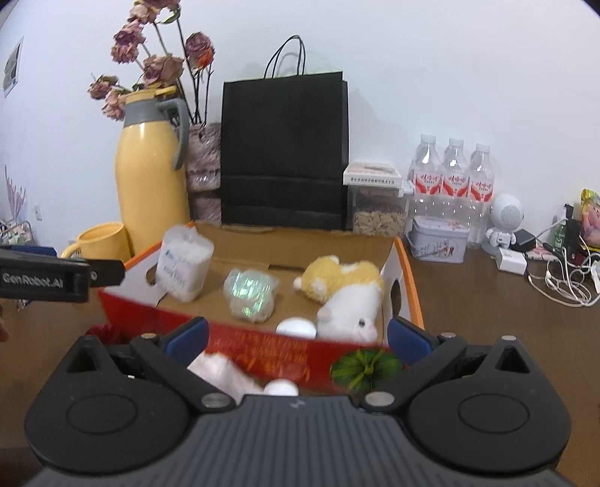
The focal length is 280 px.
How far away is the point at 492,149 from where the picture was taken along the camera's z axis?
0.479 m

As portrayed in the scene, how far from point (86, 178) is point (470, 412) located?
1.202 meters

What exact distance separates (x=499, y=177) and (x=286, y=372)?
59.8 centimetres

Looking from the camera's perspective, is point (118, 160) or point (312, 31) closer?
point (118, 160)

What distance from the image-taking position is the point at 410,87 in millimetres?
483

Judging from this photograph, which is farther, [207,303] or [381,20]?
[381,20]

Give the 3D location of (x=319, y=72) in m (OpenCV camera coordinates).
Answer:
(0.044, -0.389, 0.521)

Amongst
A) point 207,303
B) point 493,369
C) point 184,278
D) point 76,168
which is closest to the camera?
point 493,369

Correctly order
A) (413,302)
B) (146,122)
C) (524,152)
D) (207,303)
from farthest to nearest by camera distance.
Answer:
(524,152) → (146,122) → (207,303) → (413,302)

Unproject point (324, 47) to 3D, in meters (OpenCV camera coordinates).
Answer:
(0.055, -0.445, 0.492)

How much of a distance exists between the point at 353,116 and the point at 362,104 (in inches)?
1.33

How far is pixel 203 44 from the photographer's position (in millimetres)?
382

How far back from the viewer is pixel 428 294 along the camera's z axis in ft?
1.240

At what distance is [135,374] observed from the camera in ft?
0.244

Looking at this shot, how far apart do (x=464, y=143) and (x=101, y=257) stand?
735 mm

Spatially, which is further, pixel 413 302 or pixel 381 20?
pixel 381 20

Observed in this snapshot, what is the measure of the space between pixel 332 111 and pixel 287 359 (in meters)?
0.407

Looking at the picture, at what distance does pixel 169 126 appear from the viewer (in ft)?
1.435

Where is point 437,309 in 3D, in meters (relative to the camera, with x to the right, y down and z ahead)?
(0.187, 0.081, 0.342)

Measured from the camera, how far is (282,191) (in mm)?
533

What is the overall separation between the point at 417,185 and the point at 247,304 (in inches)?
16.13

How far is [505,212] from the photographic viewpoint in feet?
1.521

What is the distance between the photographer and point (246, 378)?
0.216 metres
